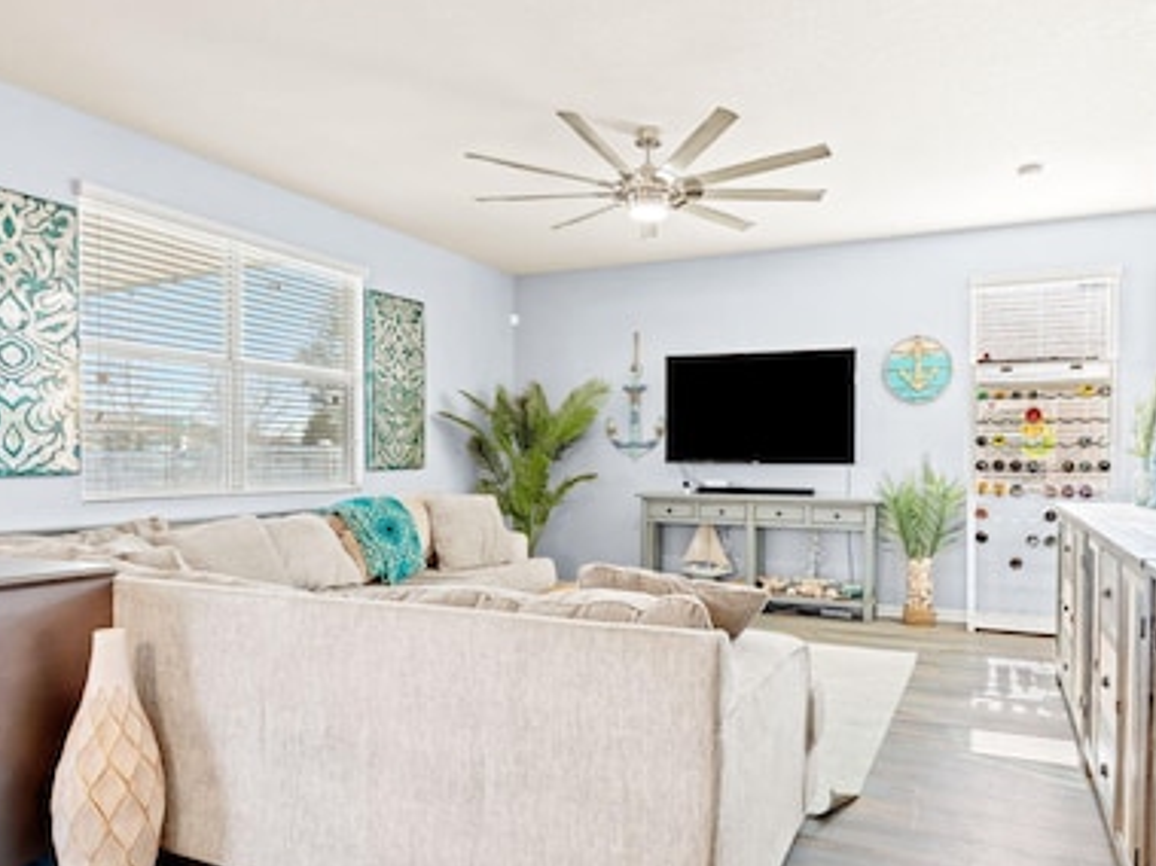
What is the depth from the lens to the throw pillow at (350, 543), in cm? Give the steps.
Edges: (330, 512), (369, 581)
True size across the line of sight ≈ 43.8 cm
Size in pixels = √((369 - 330)² + (581 - 512)²) = 79 px
Focal length ≈ 780 px
Distance from the camera = focal length × true size / size in pixels = 780 × 43.8 / 79 = 432.5 cm
